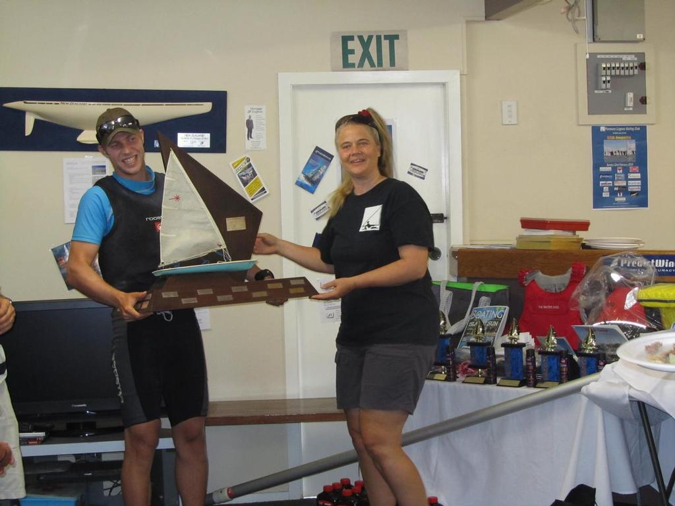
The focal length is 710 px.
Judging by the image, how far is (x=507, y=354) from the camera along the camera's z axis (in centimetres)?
233

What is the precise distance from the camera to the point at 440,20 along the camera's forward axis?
370 centimetres

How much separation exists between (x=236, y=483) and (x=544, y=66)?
2729mm

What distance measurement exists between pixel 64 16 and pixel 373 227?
2263 mm

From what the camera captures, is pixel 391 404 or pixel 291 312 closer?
pixel 391 404

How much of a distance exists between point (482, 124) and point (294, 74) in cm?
102

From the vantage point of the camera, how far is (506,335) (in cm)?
267

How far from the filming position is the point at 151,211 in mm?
2293

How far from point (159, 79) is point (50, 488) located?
1.99 metres

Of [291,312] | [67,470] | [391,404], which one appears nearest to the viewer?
[391,404]

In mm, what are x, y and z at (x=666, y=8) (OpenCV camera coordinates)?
(1801, -1336, 3910)

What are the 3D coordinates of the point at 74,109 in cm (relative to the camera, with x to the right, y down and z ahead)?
(-128, -70, 348)

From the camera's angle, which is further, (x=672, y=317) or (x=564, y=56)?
(x=564, y=56)

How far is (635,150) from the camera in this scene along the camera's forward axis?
387 cm

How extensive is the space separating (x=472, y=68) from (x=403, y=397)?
2260mm

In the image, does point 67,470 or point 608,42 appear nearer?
point 67,470

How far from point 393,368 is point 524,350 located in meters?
0.57

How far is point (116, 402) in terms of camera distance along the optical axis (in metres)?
3.20

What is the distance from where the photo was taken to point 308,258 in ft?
8.14

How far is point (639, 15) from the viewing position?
3.87 meters

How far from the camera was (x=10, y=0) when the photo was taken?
348 centimetres

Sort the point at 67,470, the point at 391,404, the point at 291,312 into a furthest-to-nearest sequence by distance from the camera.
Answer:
the point at 291,312
the point at 67,470
the point at 391,404

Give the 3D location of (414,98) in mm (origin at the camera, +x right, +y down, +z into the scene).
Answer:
(403, -812, 3754)
